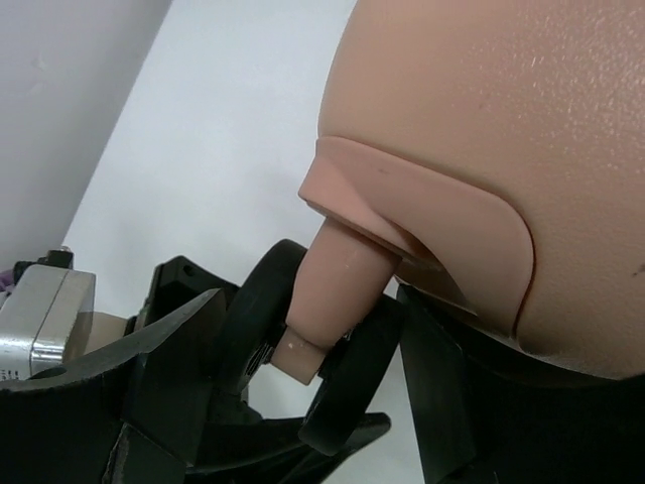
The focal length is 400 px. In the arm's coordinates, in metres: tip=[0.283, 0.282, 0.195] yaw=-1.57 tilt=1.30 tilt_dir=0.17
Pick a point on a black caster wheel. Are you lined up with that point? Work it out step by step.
Black caster wheel: at (353, 372)
Going straight down, the gripper lands at: (432, 342)
Offset right in the picture ≈ 0.029 m (measured in the arm's xy plane; from this camera angle, the point appears left of the landing spot)
Offset up in the picture ≈ -0.030 m
Picture right, in the arm's axes = (cos(yaw), sin(yaw)) = (cos(-1.57), sin(-1.57)) = (0.001, -1.000)
Picture up, in the arm's axes = (-sin(yaw), cos(yaw)) = (1.000, 0.001)
Move = offset right × picture right + offset up × picture up = 0.029 × (0.001, -1.000) + (-0.030) × (1.000, 0.001) = (-0.030, -0.029) m
New position = tip + move = (0.283, 0.282) + (-0.030, -0.029) = (0.253, 0.253) m
Length of the move = √((-0.030)² + (-0.029)²) = 0.042 m
Lined up (within 0.02 m)? 0.042 ≥ 0.02, so no
